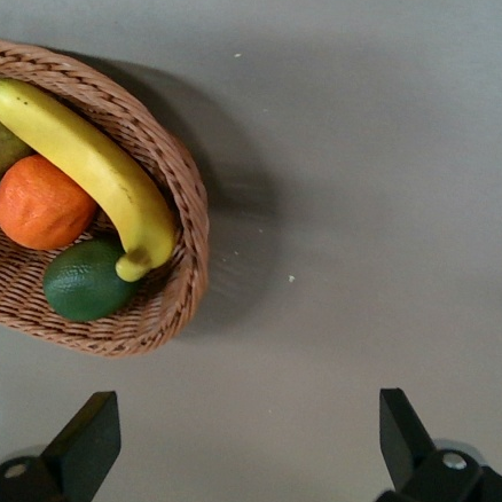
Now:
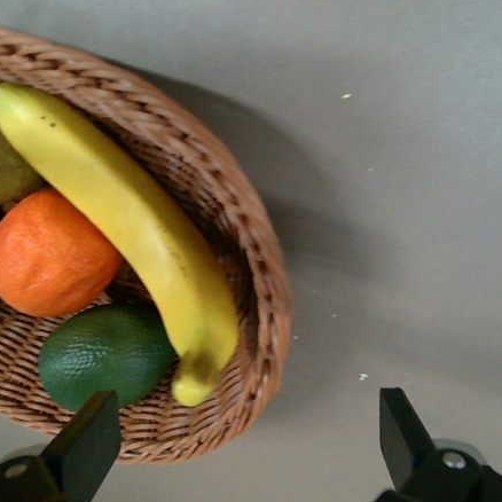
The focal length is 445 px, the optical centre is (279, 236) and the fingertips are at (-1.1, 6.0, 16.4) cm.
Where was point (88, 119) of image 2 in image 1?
[57, 99]
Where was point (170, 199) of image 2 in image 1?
[122, 152]
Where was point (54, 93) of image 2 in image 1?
[26, 80]
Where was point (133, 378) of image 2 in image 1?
[110, 288]
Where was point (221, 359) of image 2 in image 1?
[155, 254]
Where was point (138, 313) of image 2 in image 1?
[110, 242]
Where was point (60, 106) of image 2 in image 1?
[32, 89]
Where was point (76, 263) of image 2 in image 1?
[55, 203]
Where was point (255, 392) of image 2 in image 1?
[191, 284]
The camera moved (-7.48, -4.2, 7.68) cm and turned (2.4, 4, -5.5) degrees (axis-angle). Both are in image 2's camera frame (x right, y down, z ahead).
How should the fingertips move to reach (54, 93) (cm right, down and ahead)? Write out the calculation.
In image 1: (26, 80)
Lens distortion: small
Corrected for the turn = (26, 80) rotated by (-2.4, -4, 5.5) degrees = (3, 69)
Parallax in x = 3 - 54 = -51 px
Pixels from centre = 3 - 279 = -276 px
Depth = (focal length × move right - pixels from centre × move ahead) / parallax = (445 × (-7.48) - (-276) × 7.68) / (-51) = (-3328.6 - (-2119.68)) / (-51) = -1208.92 / (-51) = 23.7 cm
Right of the camera = (x - centre x) × depth / focal length = (54 - 279) × 23.7 / 445 = -12.0 cm
Down from the camera = (y - centre y) × depth / focal length = (93 - 236) × 23.7 / 445 = -7.6 cm
Offset = (right, down, depth) - fingertips = (-12.0, -7.6, 23.7) - (-1.1, 6.0, 16.4) = (-10.9, -13.6, 7.3) cm
Between the fingers? no
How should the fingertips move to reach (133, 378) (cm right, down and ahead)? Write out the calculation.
In image 1: (110, 288)
Lens distortion: small
Corrected for the turn = (110, 288) rotated by (-2.4, -4, 5.5) degrees = (67, 290)
Parallax in y = 290 - 378 = -88 px
Pixels from centre = 290 - 236 = 54 px
Depth = (focal length × move down - pixels from centre × move ahead) / parallax = (445 × (-4.2) - 54 × 7.68) / (-88) = (-1869 - 414.72) / (-88) = -2283.72 / (-88) = 26.0 cm
Right of the camera = (x - centre x) × depth / focal length = (133 - 279) × 26.0 / 445 = -8.5 cm
Down from the camera = (y - centre y) × depth / focal length = (378 - 236) × 26.0 / 445 = 8.3 cm
Offset = (right, down, depth) - fingertips = (-8.5, 8.3, 26.0) - (-1.1, 6.0, 16.4) = (-7.4, 2.3, 9.6) cm
Between the fingers? no
